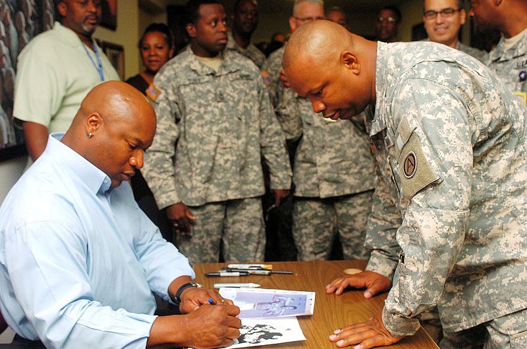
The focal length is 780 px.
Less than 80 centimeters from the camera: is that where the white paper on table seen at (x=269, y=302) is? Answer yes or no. No
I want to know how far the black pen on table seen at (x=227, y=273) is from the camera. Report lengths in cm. 211.0 centimeters
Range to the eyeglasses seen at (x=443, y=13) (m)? 2.873 meters
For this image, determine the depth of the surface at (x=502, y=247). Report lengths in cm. 178.9 centimeters
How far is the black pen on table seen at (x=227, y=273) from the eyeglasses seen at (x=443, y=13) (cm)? 137.2 centimeters
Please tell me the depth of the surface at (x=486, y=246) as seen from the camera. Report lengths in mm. 1802 millimeters
